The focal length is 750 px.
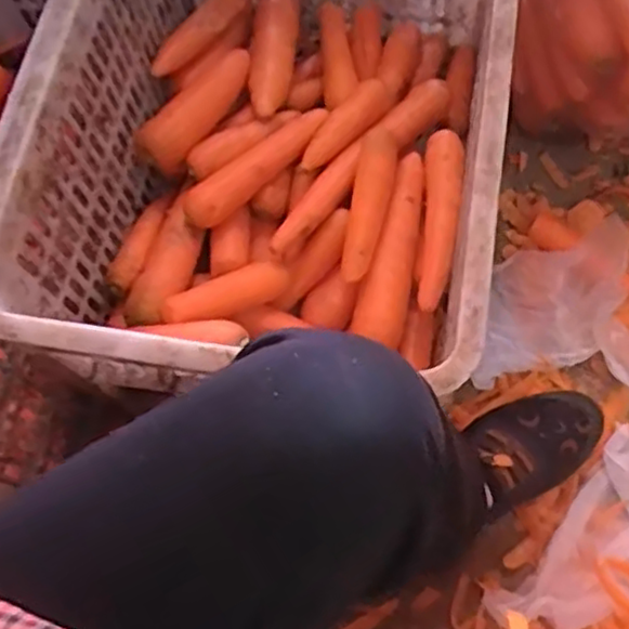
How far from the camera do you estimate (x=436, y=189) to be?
0.68 meters

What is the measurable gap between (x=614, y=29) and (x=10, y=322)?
0.52 m

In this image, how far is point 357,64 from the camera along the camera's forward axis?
77.3cm

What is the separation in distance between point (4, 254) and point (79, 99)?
0.15 m

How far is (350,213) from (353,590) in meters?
0.41

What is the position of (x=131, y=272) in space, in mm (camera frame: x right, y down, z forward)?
(-164, -38, 688)

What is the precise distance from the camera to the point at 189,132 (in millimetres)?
738

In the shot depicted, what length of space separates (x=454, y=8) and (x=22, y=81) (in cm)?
45.4

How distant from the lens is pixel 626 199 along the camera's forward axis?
78.5cm

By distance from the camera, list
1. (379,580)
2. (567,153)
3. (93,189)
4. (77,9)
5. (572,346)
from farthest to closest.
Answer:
(567,153) → (572,346) → (93,189) → (77,9) → (379,580)

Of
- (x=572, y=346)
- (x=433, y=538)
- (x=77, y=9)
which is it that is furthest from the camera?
(x=572, y=346)

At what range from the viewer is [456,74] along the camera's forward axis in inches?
31.69

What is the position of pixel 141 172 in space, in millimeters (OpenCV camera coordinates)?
(-163, -134, 724)

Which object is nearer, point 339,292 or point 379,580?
point 379,580

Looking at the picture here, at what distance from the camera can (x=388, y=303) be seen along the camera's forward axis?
2.235 feet

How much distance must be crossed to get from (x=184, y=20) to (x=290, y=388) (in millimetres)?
574

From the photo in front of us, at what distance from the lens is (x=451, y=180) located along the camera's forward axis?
0.68 m

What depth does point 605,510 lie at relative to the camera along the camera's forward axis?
66.8 cm

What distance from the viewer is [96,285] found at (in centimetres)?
67.2

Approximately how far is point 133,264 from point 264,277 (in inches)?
4.67

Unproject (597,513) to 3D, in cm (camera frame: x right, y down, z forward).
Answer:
(26.1, 18.4, 66.8)

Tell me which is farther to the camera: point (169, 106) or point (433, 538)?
point (169, 106)

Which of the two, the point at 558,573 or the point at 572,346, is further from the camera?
the point at 572,346
